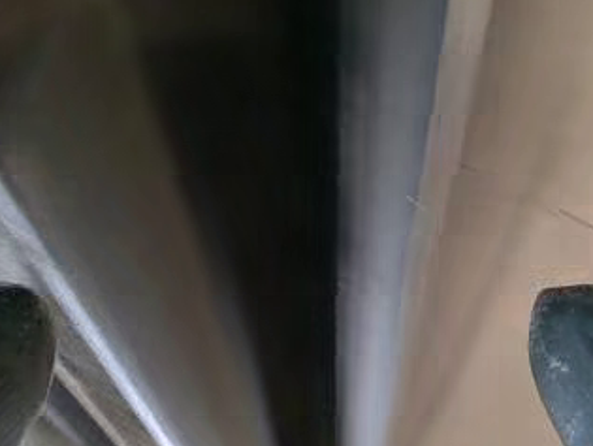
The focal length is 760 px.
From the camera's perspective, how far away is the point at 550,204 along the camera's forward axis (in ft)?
2.936

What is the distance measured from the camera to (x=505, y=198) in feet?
3.015

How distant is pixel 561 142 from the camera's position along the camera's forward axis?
2.980ft

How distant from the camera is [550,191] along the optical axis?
35.66 inches

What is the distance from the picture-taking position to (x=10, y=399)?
0.088m

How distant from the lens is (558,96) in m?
0.923

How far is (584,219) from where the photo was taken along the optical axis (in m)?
0.885

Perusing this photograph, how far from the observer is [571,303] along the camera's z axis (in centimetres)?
9.5

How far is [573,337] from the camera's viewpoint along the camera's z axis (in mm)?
92
